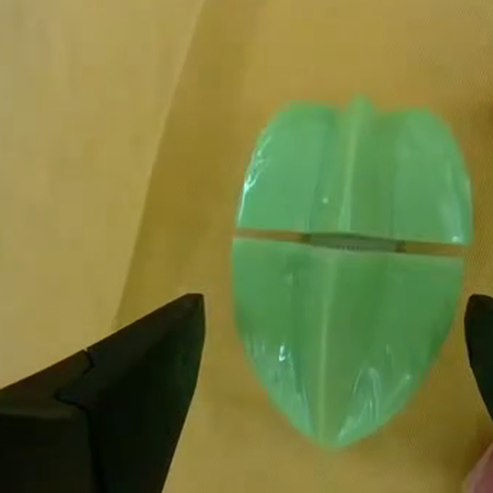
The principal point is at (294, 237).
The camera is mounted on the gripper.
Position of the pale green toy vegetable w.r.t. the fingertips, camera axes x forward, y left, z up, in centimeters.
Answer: (-1.4, -0.3, 3.0)
